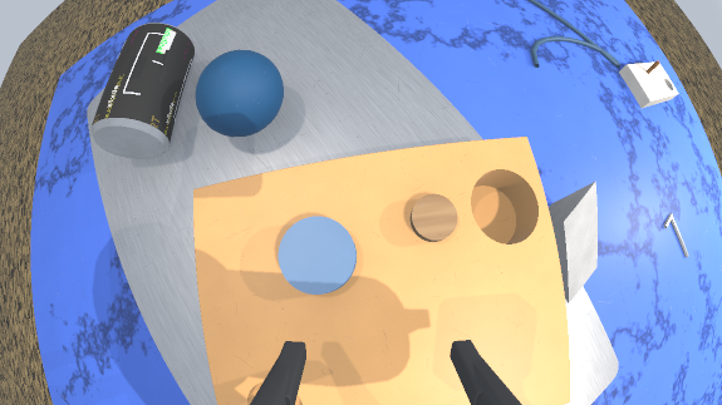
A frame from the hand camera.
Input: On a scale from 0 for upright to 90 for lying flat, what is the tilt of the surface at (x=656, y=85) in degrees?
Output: 90 degrees
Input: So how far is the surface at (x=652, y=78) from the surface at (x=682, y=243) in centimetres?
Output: 19.6 cm
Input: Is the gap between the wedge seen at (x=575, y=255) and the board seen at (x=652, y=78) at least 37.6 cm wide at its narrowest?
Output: no
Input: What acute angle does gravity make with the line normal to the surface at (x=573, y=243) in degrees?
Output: 40 degrees
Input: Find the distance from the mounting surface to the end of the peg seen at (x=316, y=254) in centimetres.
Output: 1.0 cm
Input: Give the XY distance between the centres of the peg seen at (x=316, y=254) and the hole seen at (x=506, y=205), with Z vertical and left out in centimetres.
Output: 10.4 cm
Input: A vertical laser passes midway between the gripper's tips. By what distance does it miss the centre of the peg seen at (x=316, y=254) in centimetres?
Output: 5.1 cm
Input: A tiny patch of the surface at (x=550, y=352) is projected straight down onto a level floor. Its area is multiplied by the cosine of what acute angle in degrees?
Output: 0 degrees
